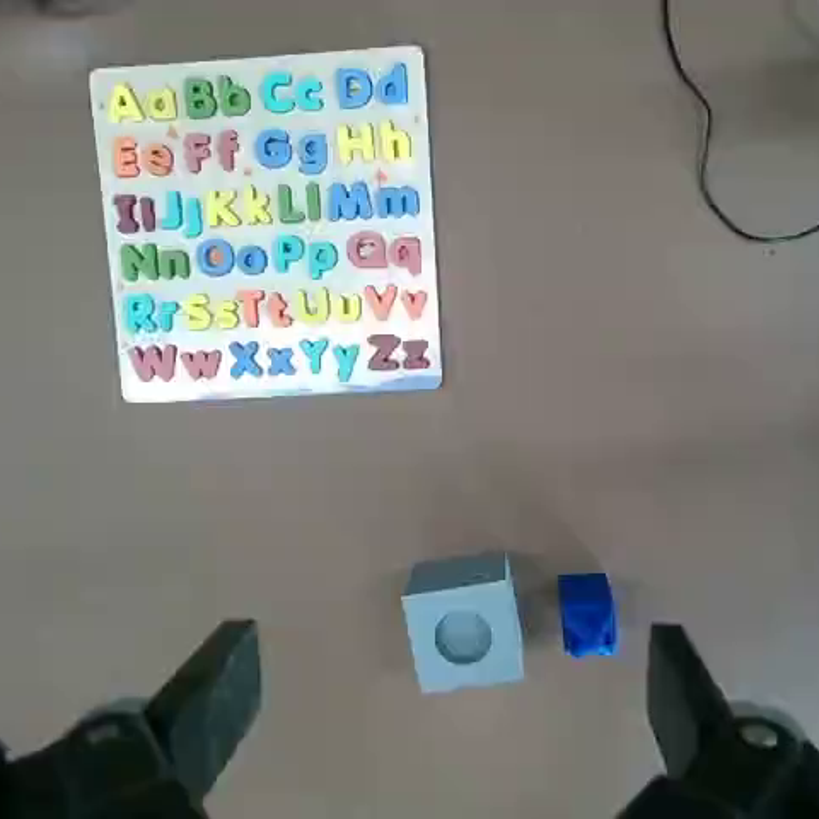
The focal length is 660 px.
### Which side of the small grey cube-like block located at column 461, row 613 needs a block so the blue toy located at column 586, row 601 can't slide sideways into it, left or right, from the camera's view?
Right.

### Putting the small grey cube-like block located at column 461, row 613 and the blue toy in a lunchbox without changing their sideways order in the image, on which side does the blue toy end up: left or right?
Right.

